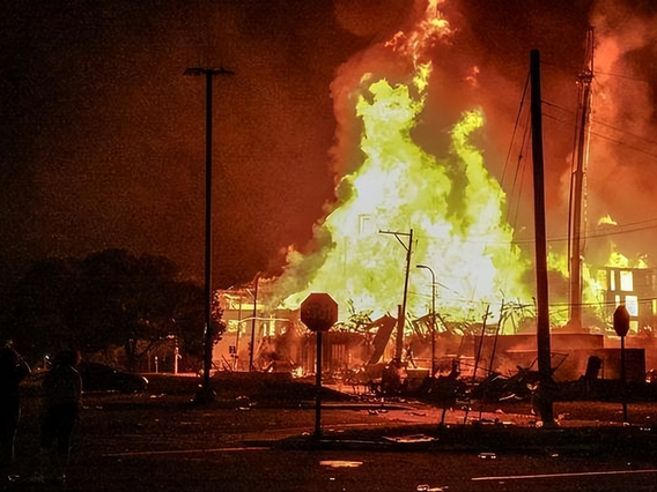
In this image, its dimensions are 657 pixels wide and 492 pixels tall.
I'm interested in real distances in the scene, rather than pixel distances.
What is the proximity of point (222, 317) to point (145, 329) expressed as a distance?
63.9 ft

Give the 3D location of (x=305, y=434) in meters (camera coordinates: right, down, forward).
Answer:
(-0.45, 3.81, 18.76)

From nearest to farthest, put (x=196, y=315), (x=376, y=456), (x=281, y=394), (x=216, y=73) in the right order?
(x=376, y=456) < (x=216, y=73) < (x=281, y=394) < (x=196, y=315)

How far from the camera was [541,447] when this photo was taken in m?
17.5

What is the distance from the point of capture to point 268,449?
16702 mm

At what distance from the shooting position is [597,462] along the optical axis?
15165mm

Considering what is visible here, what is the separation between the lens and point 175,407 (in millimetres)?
31269

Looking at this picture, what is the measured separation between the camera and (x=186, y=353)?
62.9 m

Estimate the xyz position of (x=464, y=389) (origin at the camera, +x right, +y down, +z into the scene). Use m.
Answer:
(5.51, 5.84, 37.68)

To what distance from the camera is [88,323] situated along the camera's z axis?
57344 millimetres

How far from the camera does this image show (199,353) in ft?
202

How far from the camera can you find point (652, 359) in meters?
77.5

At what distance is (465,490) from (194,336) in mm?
50618

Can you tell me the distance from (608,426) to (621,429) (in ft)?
2.34

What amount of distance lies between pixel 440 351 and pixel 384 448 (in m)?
58.7

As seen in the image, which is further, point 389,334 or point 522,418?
point 389,334

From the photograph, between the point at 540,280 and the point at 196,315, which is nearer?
the point at 540,280

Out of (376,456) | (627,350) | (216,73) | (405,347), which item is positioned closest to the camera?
(376,456)

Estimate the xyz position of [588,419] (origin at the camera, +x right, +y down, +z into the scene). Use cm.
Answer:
(741, 497, 2647)

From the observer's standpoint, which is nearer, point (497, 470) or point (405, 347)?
point (497, 470)

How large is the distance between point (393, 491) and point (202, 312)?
163 ft

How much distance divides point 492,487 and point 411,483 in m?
1.06

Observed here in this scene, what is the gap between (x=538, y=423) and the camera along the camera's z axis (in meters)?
23.2
